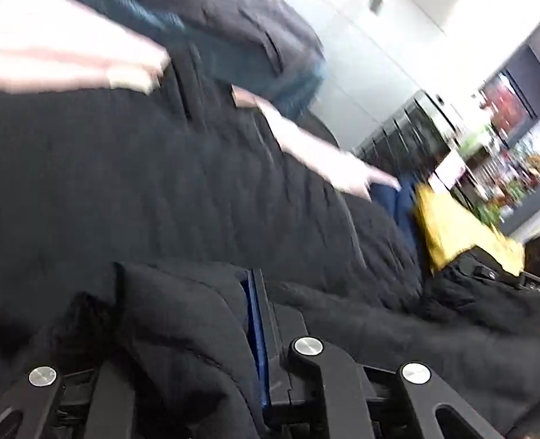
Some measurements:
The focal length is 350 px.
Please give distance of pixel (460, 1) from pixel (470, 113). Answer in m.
0.542 m

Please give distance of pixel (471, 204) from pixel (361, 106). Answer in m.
0.724 m

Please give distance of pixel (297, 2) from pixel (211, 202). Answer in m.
1.488 m

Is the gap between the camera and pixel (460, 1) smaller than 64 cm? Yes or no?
No

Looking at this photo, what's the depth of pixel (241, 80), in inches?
38.6 in

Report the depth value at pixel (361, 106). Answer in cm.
160.8 cm

